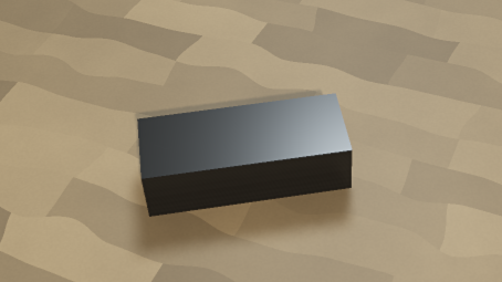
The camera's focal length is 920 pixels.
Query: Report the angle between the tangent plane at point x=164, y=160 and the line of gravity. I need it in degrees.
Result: 90
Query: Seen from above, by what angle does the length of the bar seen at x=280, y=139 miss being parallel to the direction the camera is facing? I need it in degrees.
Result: 86
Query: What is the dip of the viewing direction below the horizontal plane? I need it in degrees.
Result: 45
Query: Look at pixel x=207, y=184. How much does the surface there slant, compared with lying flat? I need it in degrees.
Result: 90
